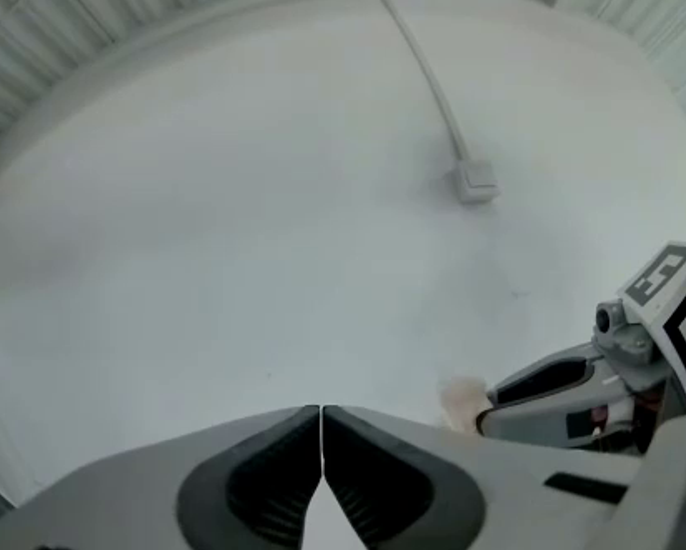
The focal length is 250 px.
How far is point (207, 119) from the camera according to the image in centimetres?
58.5

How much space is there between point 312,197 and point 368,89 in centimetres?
35.5

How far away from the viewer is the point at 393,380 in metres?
0.490

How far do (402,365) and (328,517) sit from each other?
349 mm

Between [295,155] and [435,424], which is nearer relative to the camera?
[435,424]

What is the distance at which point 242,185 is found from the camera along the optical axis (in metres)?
0.553

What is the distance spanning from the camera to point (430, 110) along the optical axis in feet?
1.896

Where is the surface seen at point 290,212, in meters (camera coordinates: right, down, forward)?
(-0.115, -0.140, 0.542)

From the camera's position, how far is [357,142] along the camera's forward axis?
0.565 metres

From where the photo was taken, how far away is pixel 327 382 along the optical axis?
49.1 centimetres

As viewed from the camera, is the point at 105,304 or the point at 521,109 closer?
the point at 105,304

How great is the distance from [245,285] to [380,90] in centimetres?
60.7

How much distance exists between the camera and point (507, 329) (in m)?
0.499

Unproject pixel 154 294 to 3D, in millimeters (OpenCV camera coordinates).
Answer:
(-463, 44, 518)

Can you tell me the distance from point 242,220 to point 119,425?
2.199ft

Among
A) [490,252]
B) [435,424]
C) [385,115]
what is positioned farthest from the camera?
[385,115]

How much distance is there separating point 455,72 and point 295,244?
0.686 metres

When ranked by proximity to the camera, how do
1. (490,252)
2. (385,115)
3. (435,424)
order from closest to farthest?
(435,424) → (490,252) → (385,115)

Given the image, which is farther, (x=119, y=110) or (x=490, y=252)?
(x=119, y=110)

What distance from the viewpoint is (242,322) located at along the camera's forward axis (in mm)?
509

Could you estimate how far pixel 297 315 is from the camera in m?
0.511

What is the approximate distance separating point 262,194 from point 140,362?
523 millimetres

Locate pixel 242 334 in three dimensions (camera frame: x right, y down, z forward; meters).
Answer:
(-0.216, 0.128, 0.506)
